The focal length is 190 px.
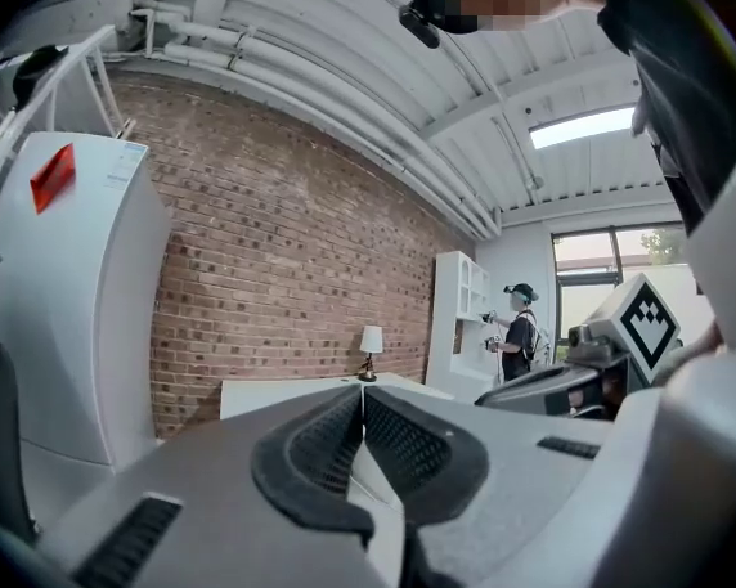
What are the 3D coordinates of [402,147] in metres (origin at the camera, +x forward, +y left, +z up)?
(1.321, -0.283, 1.175)

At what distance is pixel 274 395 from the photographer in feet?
2.65

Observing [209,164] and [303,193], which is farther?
[303,193]

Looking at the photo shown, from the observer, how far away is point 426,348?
1942 millimetres

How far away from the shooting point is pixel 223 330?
32.97 inches

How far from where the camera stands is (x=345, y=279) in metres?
1.33

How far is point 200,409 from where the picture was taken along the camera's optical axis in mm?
713

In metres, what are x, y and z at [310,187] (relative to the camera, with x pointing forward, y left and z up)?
(1.149, 0.374, 0.710)

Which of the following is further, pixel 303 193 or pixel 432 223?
pixel 432 223

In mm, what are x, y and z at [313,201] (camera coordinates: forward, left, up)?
(1166, 355, 611)

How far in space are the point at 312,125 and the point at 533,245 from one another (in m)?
2.99

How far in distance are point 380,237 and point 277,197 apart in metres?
0.83

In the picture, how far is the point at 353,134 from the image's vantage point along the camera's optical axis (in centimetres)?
116.8

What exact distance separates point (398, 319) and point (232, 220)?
4.638 feet

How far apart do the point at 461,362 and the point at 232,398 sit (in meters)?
2.13

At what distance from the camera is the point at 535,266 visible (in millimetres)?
2169

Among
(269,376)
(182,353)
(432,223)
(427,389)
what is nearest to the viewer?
(182,353)

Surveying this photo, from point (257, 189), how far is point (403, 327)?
1.52m

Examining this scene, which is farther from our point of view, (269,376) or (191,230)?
(269,376)

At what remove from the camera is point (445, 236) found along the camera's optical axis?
7.349 feet

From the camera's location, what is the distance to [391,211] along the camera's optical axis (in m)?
1.64

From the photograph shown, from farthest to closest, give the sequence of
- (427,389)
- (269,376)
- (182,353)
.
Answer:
(427,389)
(269,376)
(182,353)

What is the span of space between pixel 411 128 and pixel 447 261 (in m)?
1.31
